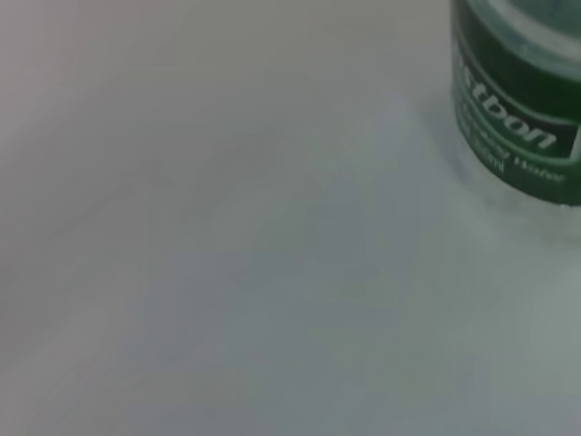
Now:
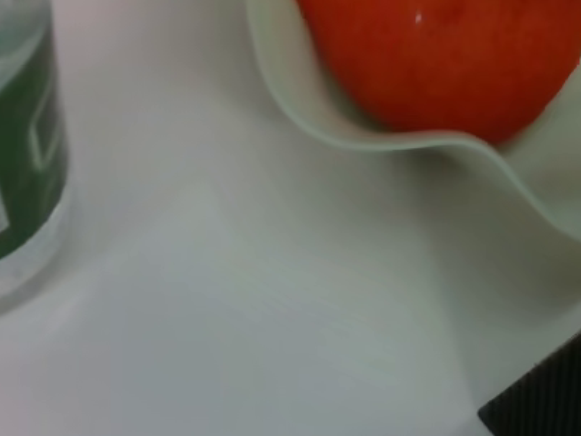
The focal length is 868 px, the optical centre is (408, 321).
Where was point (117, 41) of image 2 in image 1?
out of view
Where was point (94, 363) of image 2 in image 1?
out of view
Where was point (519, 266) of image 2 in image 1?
out of view
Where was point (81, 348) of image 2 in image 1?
out of view
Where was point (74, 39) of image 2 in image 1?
out of view
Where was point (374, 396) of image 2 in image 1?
out of view
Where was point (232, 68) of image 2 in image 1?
out of view
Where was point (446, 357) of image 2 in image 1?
out of view
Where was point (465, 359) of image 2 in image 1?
out of view
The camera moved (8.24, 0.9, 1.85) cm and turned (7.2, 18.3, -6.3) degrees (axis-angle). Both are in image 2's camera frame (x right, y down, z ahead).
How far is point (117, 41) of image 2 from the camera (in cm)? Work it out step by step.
Same point in image 1: out of view, so can't triangulate
Estimated depth ≈ 24.2 cm
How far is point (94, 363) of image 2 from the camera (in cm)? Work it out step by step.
Same point in image 1: out of view, so can't triangulate
Estimated depth ≈ 20.8 cm
